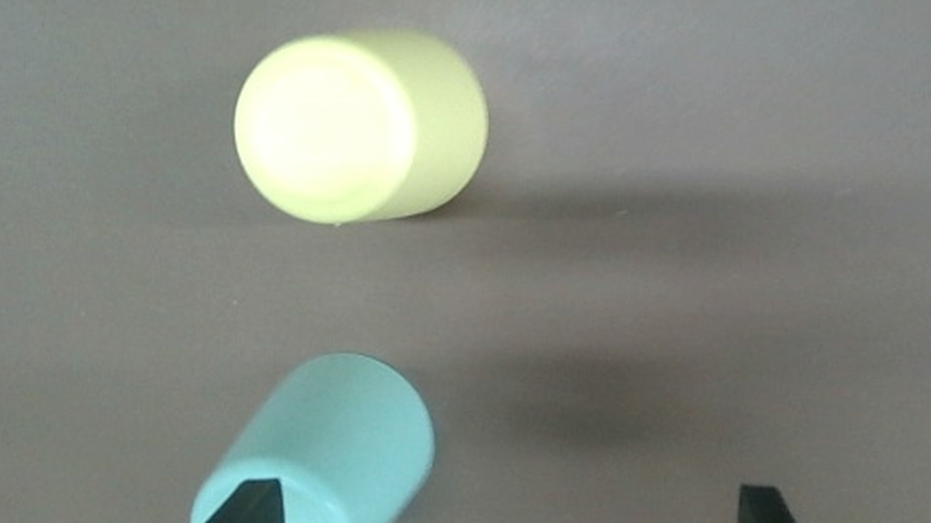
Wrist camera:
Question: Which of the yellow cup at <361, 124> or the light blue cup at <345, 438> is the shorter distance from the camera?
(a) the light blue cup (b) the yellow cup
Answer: (b)

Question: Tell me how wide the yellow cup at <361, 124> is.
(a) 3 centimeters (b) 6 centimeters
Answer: (b)

